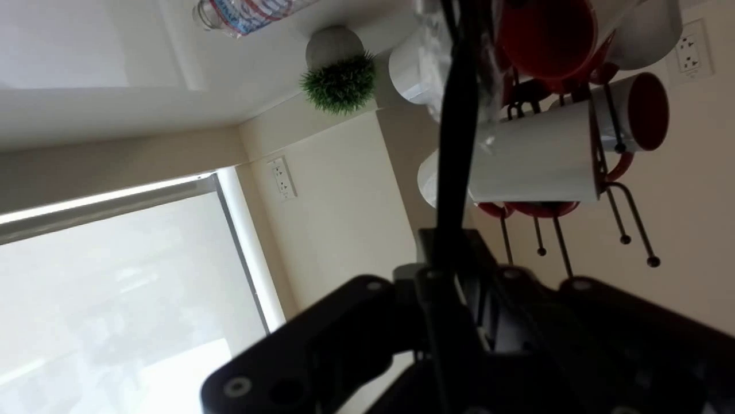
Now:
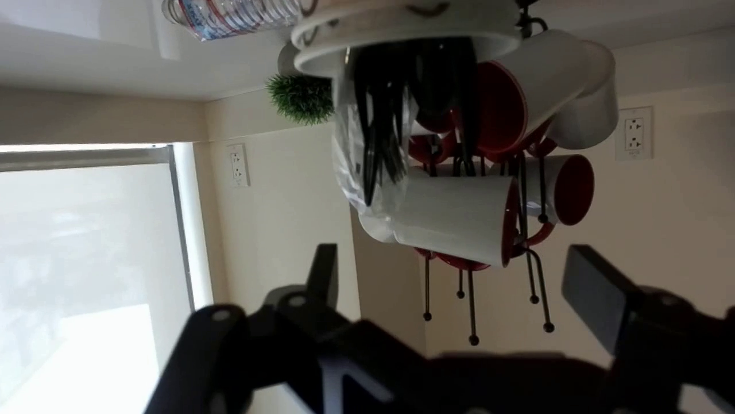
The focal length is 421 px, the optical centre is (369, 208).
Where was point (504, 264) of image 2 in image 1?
[597, 196]
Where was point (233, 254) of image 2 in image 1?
[293, 267]
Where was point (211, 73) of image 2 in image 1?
[241, 90]
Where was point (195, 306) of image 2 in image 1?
[269, 327]
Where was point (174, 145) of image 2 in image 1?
[218, 172]
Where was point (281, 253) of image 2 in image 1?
[341, 256]
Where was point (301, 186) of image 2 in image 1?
[347, 184]
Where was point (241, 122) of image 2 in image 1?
[276, 135]
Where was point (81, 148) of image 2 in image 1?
[135, 192]
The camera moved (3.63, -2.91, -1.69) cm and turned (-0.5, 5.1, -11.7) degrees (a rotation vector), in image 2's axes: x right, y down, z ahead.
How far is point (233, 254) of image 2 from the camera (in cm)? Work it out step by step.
Same point in image 1: (293, 267)
Lens distortion: small
Corrected for the turn = (293, 267) rotated by (0.5, -5.1, 11.7) degrees = (244, 244)
Shift in x = 244 − 233 = 11 px
Pixels from centre = 244 − 369 = -125 px
Depth = (focal length × move right − pixels from centre × move ahead) / shift = (421 × 3.63 − (-125) × (-1.69)) / 11 = (1528.23 − 211.25) / 11 = 1316.98 / 11 = 119.7 cm
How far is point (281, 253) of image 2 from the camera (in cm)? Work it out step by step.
Same point in image 1: (341, 256)
Lens distortion: small
Corrected for the turn = (341, 256) rotated by (0.5, -5.1, 11.7) degrees = (294, 242)
Shift in x = 294 − 281 = 13 px
Pixels from centre = 294 − 369 = -75 px
Depth = (focal length × move right − pixels from centre × move ahead) / shift = (421 × 3.63 − (-75) × (-1.69)) / 13 = (1528.23 − 126.75) / 13 = 1401.48 / 13 = 107.8 cm
